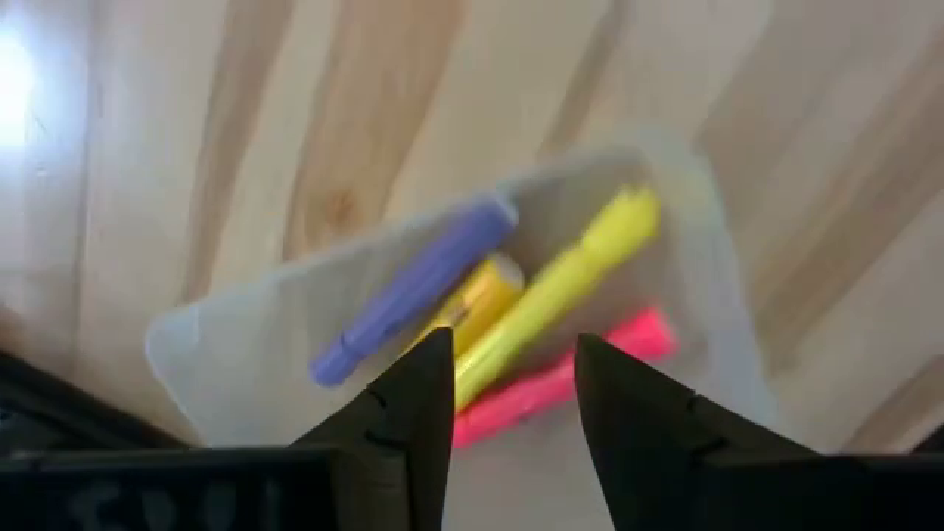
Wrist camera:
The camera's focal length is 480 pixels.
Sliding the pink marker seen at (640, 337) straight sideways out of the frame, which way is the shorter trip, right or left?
right

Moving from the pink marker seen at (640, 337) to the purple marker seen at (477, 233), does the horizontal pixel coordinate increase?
no

